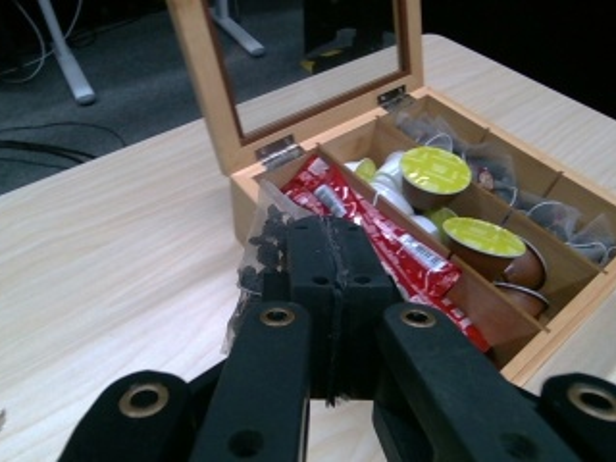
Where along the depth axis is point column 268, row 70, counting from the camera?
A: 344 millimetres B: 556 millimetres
A: 344 millimetres
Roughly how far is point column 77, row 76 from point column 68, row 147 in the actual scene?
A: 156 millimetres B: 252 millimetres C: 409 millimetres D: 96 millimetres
C: 409 millimetres
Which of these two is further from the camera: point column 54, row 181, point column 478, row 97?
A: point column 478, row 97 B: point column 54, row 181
A: point column 478, row 97
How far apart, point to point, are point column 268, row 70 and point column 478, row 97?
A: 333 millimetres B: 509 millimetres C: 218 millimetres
A: 333 millimetres
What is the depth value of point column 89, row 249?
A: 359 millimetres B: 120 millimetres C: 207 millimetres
A: 359 millimetres
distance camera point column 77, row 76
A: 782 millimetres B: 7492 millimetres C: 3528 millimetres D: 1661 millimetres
D: 1661 millimetres
